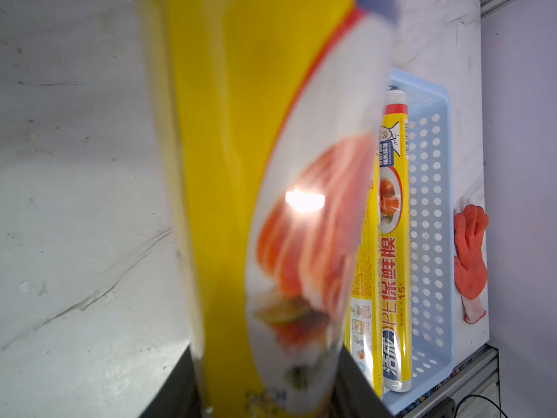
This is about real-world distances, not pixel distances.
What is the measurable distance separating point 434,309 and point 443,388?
0.253 metres

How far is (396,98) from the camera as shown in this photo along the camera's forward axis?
0.267m

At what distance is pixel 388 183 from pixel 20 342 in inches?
13.80

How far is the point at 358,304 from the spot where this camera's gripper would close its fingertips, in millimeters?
186

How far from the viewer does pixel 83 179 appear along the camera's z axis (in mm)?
185

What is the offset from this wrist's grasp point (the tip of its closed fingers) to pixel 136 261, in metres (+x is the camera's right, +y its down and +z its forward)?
(-0.123, -0.006, 0.109)

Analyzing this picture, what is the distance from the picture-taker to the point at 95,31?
0.188 metres

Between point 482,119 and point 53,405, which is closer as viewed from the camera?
point 53,405

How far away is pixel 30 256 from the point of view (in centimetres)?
17.0

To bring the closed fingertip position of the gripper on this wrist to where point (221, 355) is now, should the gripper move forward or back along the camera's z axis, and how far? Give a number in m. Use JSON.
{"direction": "back", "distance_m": 0.040}

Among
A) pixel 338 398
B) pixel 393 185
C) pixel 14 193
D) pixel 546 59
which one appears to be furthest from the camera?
pixel 546 59

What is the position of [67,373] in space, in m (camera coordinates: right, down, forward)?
(-0.168, 0.123, 0.182)

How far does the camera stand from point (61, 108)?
7.01 inches

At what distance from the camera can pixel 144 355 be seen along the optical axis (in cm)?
20.9

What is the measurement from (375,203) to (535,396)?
2.130 feet

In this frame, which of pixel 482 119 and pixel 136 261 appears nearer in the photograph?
pixel 136 261

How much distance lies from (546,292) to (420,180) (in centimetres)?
42.6

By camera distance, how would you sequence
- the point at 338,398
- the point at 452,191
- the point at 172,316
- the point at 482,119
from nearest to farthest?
1. the point at 338,398
2. the point at 172,316
3. the point at 452,191
4. the point at 482,119

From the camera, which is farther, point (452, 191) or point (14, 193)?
point (452, 191)

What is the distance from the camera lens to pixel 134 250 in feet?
0.670

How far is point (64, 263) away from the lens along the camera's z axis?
0.180 meters

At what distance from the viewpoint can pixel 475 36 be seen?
0.510 meters

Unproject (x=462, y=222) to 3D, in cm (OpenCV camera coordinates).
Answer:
(35.7, 2.4, 47.0)

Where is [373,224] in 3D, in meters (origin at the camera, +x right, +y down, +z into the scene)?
(0.099, 0.015, 0.251)

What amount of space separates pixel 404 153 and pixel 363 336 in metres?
0.191

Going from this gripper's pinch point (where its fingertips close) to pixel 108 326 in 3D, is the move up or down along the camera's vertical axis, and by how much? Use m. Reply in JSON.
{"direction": "down", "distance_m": 0.044}

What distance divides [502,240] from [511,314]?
15.3 centimetres
